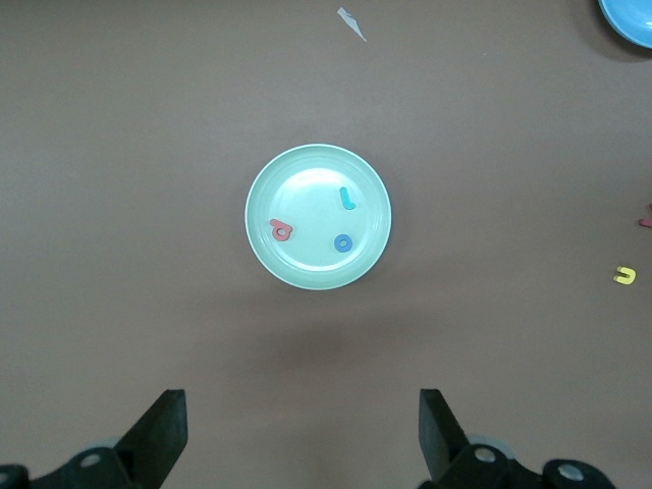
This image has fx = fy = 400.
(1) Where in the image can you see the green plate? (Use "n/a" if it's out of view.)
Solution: (307, 187)
